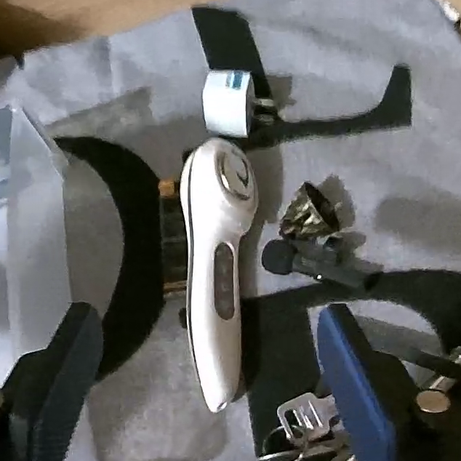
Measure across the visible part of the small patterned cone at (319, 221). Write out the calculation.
Real span ≈ 3.1 cm
Opposite edges: (289, 205), (336, 231)
Span in the image = √((336 − 289)² + (231 − 205)²) = 54 px
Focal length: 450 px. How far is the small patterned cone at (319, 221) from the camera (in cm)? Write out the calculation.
Depth = focal length × real span / span in the image = 450 × 3.1 / 54 = 25.8 cm
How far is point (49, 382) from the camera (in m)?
0.08
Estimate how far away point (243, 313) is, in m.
0.25
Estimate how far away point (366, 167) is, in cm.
27.6
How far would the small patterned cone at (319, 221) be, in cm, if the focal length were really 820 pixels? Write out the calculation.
Depth = focal length × real span / span in the image = 820 × 3.1 / 54 = 47.1 cm
